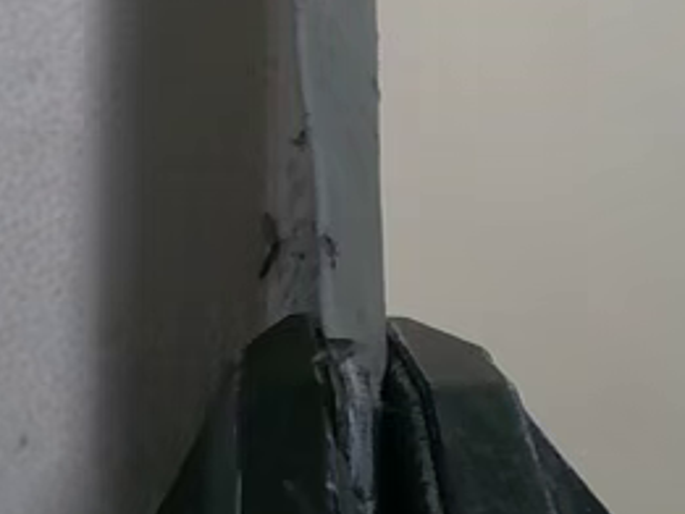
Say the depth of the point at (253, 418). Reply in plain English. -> The range from the camera to the point at (253, 418) is 7.3 centimeters.
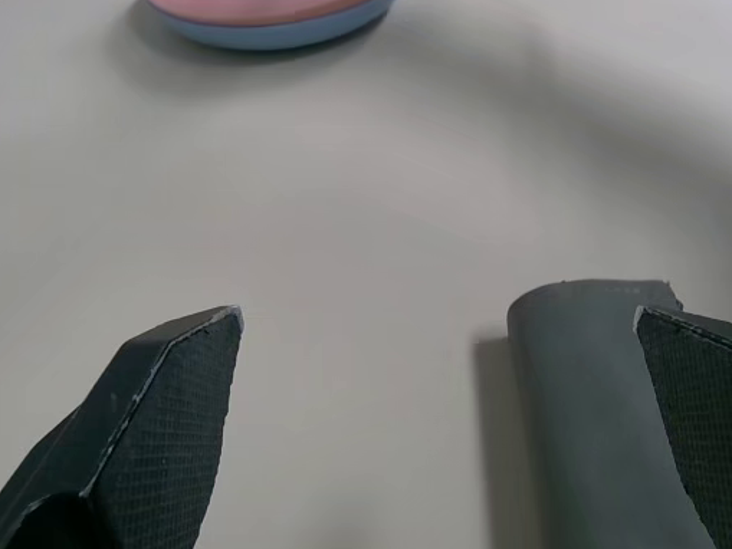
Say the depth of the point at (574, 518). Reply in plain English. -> The range from the camera to the point at (574, 518) is 14.9 centimeters.
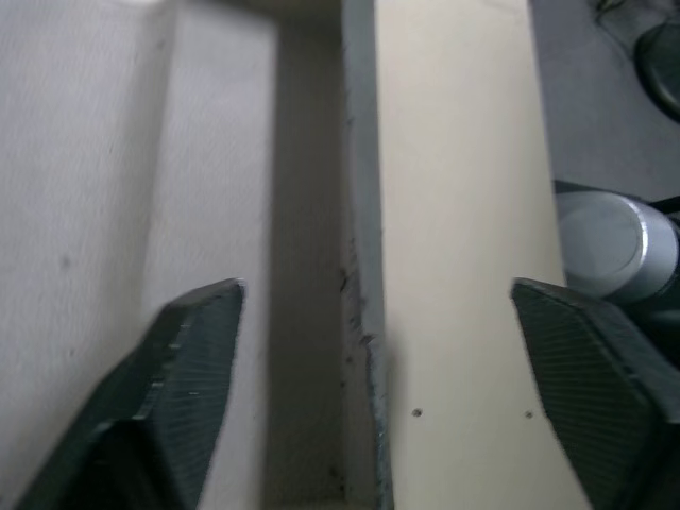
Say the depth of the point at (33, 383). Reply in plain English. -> The range from the camera to the point at (33, 383) is 10.1 centimeters.
